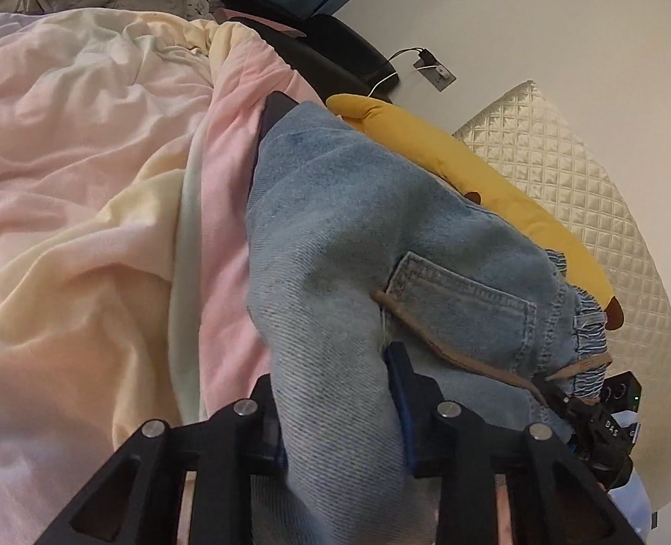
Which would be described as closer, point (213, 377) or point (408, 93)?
point (213, 377)

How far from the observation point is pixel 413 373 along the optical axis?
9.3cm

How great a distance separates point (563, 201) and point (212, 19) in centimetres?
116.3

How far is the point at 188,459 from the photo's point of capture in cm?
6.5

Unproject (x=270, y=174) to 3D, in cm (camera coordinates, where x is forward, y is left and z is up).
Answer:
(14.3, 3.1, 4.7)

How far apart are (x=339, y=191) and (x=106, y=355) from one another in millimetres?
117

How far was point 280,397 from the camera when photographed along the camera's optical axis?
77 millimetres

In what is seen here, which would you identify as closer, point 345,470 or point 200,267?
point 345,470

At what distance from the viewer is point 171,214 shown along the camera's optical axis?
5.65 inches

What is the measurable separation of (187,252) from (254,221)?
0.044 meters

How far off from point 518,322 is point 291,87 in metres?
0.289

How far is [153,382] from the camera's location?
0.116 meters

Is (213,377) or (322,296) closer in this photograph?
(322,296)

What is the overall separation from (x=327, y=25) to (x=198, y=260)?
1.436 m

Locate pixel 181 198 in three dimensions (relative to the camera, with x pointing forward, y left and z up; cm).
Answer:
(15.3, 8.5, 4.0)

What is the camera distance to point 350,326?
0.091 meters

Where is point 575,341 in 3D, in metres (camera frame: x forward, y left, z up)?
(0.213, -0.213, -0.062)

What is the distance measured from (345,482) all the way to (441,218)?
0.134 metres

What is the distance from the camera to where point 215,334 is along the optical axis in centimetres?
13.8

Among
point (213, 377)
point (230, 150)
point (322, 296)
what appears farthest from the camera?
point (230, 150)

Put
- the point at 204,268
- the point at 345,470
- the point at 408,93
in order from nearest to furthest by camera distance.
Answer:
the point at 345,470, the point at 204,268, the point at 408,93

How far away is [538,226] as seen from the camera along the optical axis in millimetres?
579

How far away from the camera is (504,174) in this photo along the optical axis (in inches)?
30.16
